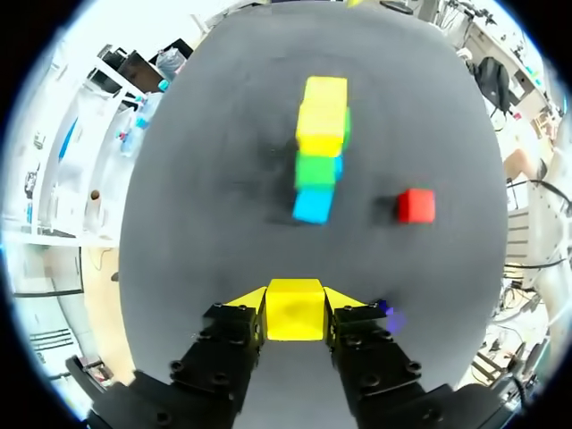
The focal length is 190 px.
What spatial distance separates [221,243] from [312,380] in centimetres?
21.4

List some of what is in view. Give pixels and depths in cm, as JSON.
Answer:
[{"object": "yellow cube", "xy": [296, 308], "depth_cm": 9.0}]

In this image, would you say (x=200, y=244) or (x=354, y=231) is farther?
(x=200, y=244)

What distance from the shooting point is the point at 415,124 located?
193mm

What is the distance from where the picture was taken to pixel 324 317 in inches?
3.52

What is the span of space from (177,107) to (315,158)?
0.304 meters

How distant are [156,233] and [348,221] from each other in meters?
0.267

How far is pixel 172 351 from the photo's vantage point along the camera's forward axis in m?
0.206

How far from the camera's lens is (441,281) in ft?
0.554

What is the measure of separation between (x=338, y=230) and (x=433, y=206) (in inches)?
4.19

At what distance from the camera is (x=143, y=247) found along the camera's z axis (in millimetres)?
231

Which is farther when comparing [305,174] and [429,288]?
[429,288]

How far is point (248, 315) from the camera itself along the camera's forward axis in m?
0.071

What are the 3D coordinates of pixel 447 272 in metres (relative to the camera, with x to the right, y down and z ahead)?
(0.189, 0.066, 0.169)

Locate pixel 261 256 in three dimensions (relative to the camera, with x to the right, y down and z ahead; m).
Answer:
(-0.037, 0.043, 0.203)

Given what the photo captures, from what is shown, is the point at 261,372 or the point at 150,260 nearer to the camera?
the point at 261,372

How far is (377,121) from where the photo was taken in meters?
0.201

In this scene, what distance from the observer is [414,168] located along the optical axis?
0.619 feet
